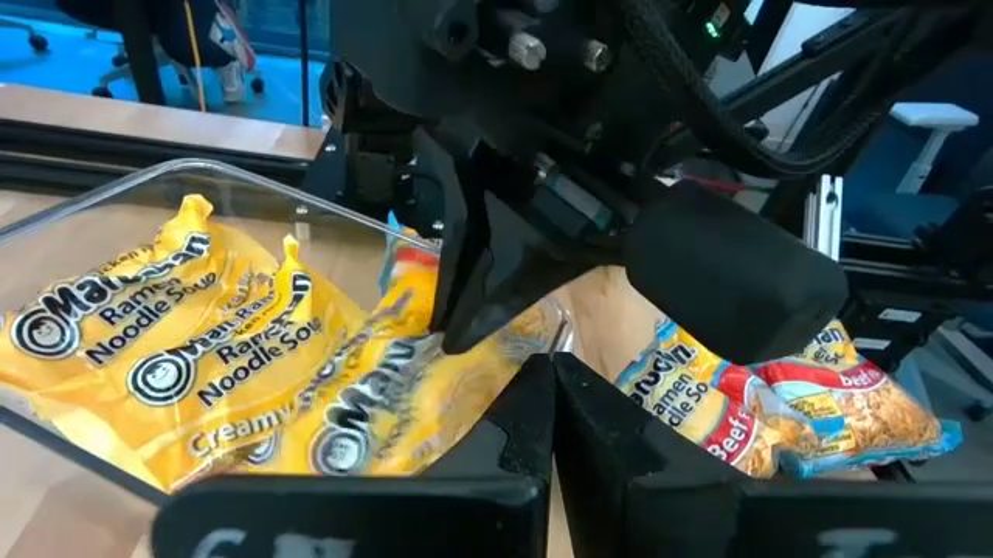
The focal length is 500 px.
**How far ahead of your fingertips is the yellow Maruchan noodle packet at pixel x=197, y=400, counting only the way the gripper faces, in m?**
About 0.080 meters

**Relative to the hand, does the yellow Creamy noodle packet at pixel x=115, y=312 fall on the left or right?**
Left

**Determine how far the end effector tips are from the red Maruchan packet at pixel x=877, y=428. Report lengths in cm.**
About 30.1 centimeters

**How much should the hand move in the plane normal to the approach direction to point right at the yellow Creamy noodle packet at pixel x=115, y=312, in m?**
0.186 meters to the left / 0.034 meters down

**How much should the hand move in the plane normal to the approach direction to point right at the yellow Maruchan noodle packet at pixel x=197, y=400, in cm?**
13.6 centimeters to the left / 6.0 centimeters down

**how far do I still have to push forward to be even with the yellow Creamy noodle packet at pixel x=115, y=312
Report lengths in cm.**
About 11.2 centimeters

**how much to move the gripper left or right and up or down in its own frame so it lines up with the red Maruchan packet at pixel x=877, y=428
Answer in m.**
0.219 meters to the right / 0.131 meters down

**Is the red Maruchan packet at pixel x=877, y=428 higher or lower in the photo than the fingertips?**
Lower

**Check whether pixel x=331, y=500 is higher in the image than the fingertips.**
No

